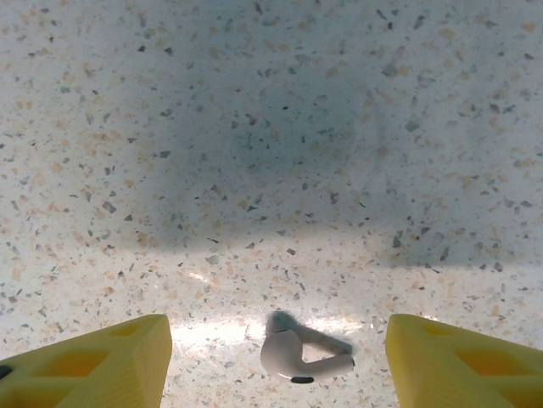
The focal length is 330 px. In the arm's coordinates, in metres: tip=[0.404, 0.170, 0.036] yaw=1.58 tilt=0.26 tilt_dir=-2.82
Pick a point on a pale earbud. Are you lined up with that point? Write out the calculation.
Pale earbud: at (282, 350)
Going straight down, the gripper lands at: (282, 291)
Offset right in the picture ~ 0.000 m
Offset up in the picture ~ -0.021 m
Picture right, in the arm's axes = (cos(yaw), sin(yaw)) = (cos(1.58), sin(1.58)) = (-0.009, 1.000)
Picture up, in the arm's axes = (-sin(yaw), cos(yaw)) = (-1.000, -0.009)
Move = offset right * picture right + offset up * picture up = 0.000 * (-0.009, 1.000) + (-0.021) * (-1.000, -0.009) = (0.021, 0.000) m
Target = tip + move = (0.404, 0.170) + (0.021, 0.000) = (0.425, 0.170) m
Distance to move = sqrt(0.021**2 + 0.000**2) = 0.021 m
Lined up (within 0.02 m)? 0.021 >= 0.02, so no
